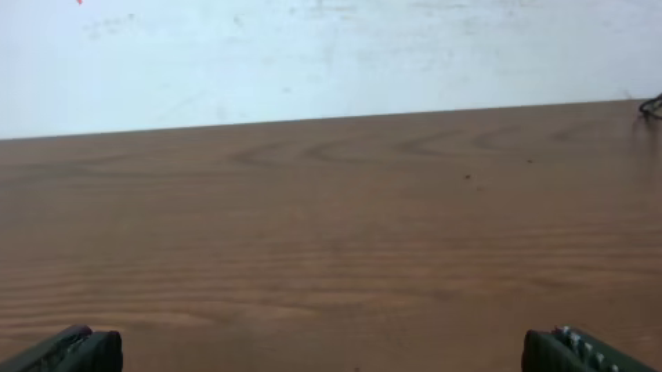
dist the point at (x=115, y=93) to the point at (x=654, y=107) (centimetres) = 74.1
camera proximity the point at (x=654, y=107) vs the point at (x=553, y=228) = point at (x=553, y=228)
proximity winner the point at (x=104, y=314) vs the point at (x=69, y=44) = point at (x=104, y=314)
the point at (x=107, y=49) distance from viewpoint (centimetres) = 55.3
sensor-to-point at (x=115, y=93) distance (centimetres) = 58.0
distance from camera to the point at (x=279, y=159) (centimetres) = 52.6
